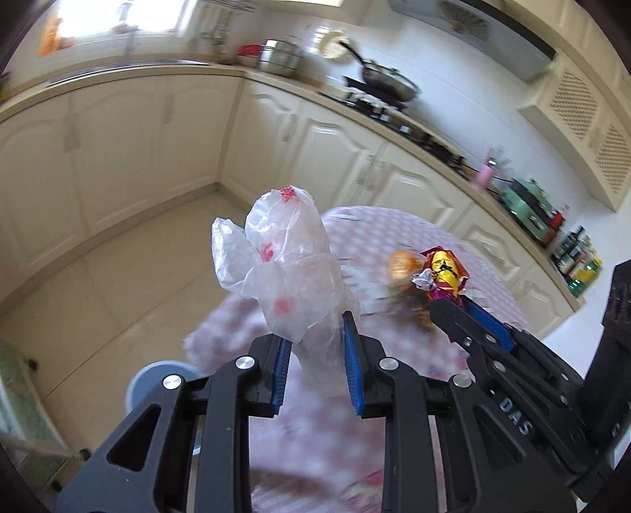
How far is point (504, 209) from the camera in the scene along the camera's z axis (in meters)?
0.851

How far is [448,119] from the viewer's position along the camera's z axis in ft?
3.569

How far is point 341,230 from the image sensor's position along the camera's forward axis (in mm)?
331

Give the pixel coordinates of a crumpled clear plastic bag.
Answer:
(284, 268)

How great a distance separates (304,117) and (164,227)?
0.881 meters

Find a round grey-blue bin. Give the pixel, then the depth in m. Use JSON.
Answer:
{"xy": [145, 385], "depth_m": 0.451}

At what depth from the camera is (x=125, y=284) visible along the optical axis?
804 millimetres

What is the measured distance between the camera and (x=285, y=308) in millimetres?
97

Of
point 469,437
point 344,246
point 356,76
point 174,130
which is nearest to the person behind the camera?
point 469,437

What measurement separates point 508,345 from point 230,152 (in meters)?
1.455

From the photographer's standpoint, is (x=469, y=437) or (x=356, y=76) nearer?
(x=469, y=437)

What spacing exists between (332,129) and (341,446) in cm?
103.7

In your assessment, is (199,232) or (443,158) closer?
(443,158)

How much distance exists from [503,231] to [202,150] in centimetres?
147.2

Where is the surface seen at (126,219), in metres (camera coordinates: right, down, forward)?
(-0.935, -0.183, 0.925)

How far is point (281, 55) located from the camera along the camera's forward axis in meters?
1.101

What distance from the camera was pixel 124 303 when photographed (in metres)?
0.751

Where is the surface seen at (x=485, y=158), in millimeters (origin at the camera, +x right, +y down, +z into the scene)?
(984, -570, 1076)

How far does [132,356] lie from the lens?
2.093 feet
